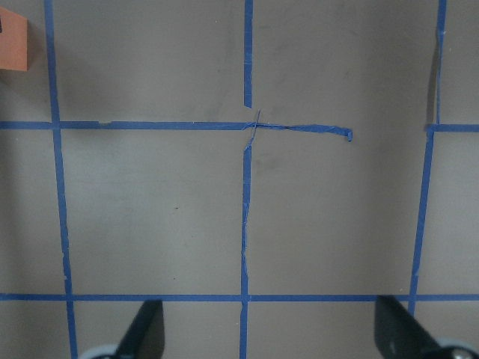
Give me the side offset to the orange block, measured from the fingertips. Measure in centimeters. Use signs: + is right.
-27.9
For the gripper to line up with the orange block, what vertical move in the gripper frame is needed (centimeters)? Use signs: + is down.
-21.4
How much does the wrist need to advance for the fingertips to be even with the orange block (centimeters)?
25.9
